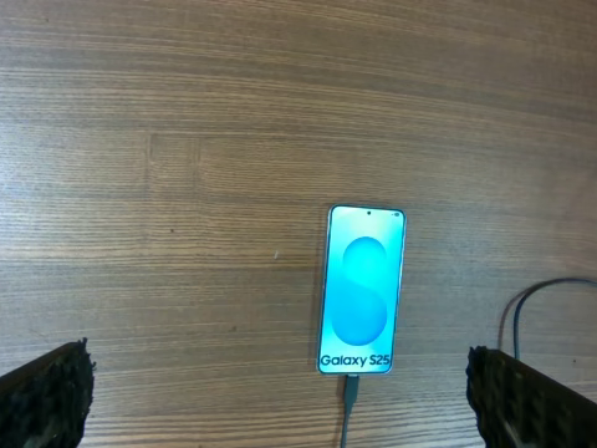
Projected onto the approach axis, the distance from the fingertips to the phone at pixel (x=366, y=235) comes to 23.7 cm.
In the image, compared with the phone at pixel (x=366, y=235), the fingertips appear lower.
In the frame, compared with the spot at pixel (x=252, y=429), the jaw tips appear higher.
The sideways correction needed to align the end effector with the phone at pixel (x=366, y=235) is 6.7 cm right.
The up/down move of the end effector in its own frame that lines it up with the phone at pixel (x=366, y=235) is 8.8 cm down.
